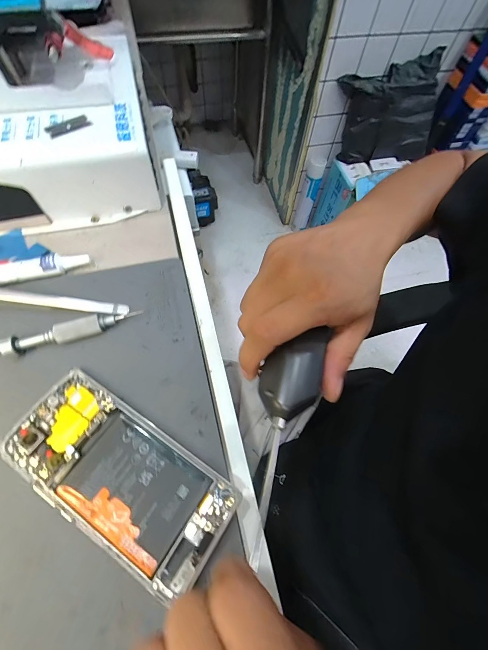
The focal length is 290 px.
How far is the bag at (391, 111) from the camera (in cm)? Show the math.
Endpoints: (411, 59), (411, 161)
True span ≈ 32.9 cm
Span in the image = 161 - 59 = 102 px
Depth = focal length * true span / span in the image = 290 * 32.9 / 102 = 93.5 cm
